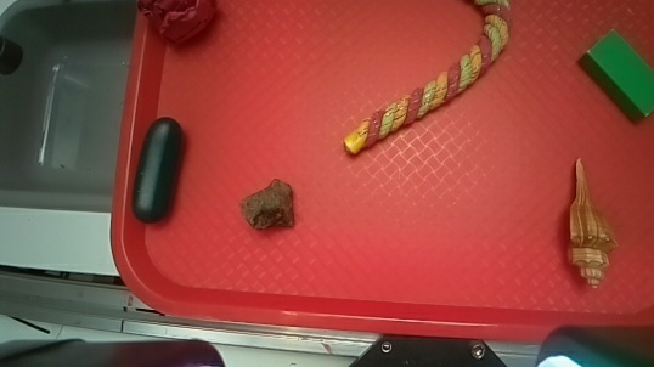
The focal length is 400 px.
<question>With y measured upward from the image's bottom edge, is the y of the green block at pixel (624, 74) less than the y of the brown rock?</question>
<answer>no</answer>
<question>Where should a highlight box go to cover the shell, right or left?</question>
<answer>right</answer>
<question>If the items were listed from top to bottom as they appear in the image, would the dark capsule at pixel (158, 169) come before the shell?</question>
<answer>yes</answer>
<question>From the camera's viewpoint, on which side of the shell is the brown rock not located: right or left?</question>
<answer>right</answer>
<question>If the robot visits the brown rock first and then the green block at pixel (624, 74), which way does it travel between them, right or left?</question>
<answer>right</answer>
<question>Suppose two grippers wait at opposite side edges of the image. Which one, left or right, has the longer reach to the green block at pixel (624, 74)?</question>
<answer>left</answer>
